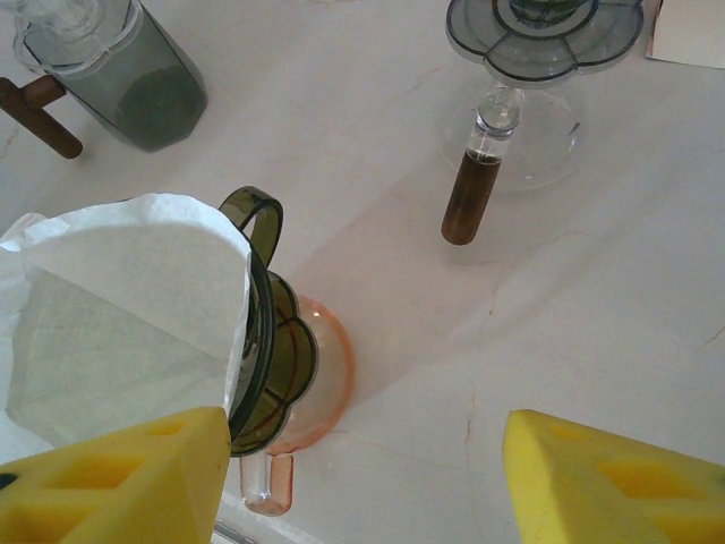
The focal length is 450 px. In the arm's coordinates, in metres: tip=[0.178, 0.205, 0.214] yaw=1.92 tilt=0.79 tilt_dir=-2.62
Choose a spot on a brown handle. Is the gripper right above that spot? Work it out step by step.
Brown handle: at (24, 104)
Going straight down, the gripper lands at: (416, 421)
Offset right in the picture ~ -0.271 m
Offset up in the picture ~ 0.212 m
Picture right, in the arm's axes = (cos(yaw), sin(yaw)) = (cos(1.92), sin(1.92)) = (-0.342, 0.940)
Picture up, in the arm's axes = (-sin(yaw), cos(yaw)) = (-0.940, -0.342)
Move = offset right * picture right + offset up * picture up = -0.271 * (-0.342, 0.940) + 0.212 * (-0.940, -0.342) = (-0.107, -0.327) m
Goal = tip + move = (0.178, 0.205) + (-0.107, -0.327) = (0.071, -0.122) m
Distance to move = sqrt((-0.107)**2 + (-0.327)**2) = 0.344 m
Lined up (within 0.02 m)? 0.344 >= 0.02, so no
